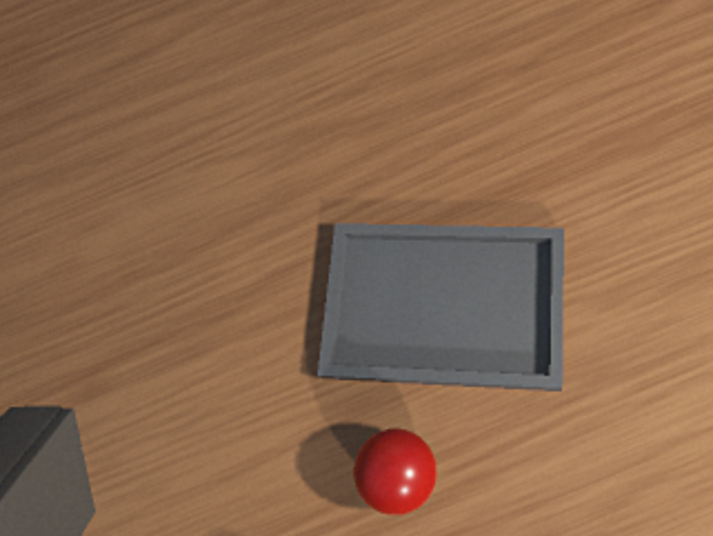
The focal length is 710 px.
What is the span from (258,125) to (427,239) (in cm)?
14.2

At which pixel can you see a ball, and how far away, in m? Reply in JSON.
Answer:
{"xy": [394, 472], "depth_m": 0.346}

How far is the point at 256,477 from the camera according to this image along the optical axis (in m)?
0.40

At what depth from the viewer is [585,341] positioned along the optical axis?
386mm

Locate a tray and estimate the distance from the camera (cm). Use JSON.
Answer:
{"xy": [445, 305], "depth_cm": 40.6}

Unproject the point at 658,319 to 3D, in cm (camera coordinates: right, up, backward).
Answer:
(16.6, -2.8, -38.1)

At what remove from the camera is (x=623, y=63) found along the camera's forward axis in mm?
432

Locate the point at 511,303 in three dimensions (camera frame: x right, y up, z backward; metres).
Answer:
(0.088, -0.020, -0.398)

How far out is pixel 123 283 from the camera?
0.46 m

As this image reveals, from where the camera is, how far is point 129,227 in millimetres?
471

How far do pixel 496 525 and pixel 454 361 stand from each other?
88mm

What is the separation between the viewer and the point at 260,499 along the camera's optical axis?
15.70 inches

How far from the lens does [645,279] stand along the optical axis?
1.276 ft

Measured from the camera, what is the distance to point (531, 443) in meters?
0.38
